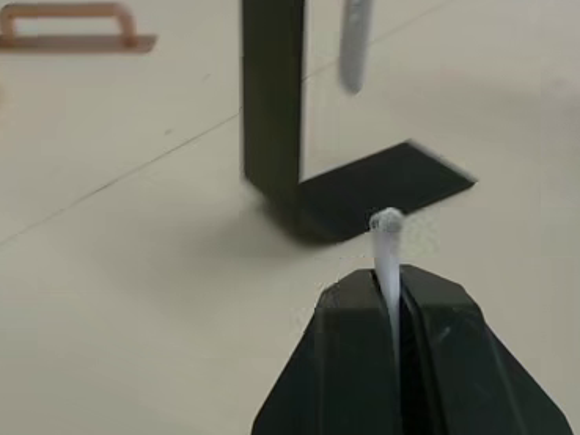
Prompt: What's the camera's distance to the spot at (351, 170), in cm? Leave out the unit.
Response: 34.7

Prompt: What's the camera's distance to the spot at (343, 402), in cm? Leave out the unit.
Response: 6.4

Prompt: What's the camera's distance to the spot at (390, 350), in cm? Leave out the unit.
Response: 7.1

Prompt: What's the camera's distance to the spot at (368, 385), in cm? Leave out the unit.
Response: 6.6

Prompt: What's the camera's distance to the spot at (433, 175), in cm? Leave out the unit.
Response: 34.3

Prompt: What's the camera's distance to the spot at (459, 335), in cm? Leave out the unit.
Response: 7.1

